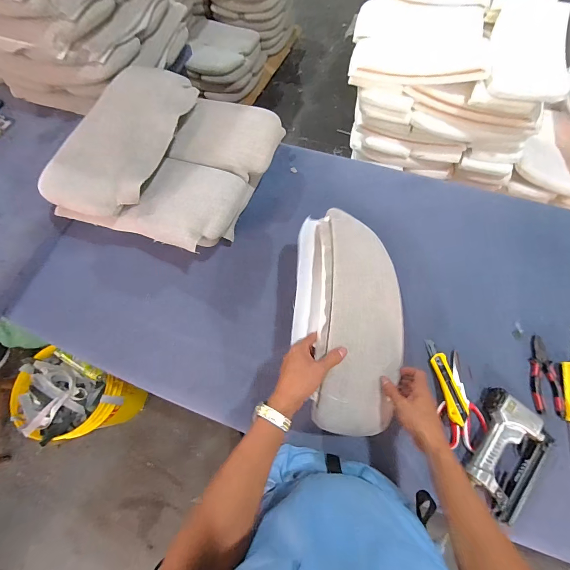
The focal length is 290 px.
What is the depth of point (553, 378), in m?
0.604
